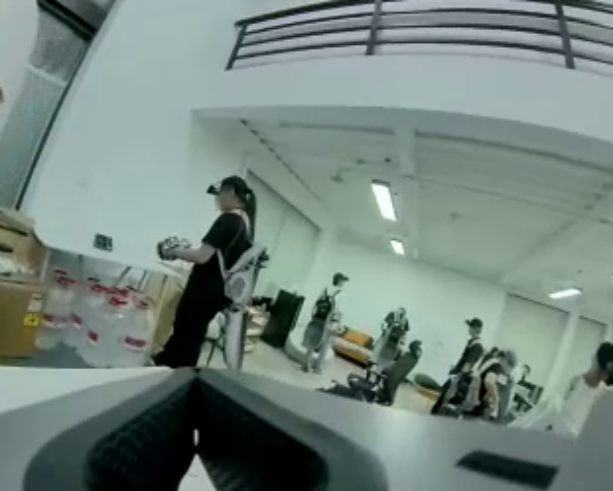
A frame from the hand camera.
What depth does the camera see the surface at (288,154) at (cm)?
395.8 centimeters
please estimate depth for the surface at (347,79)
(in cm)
211.4 centimeters
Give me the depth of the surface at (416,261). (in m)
5.936 meters
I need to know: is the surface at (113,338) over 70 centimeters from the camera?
yes
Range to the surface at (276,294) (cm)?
547.0 centimeters
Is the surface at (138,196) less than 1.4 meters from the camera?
no
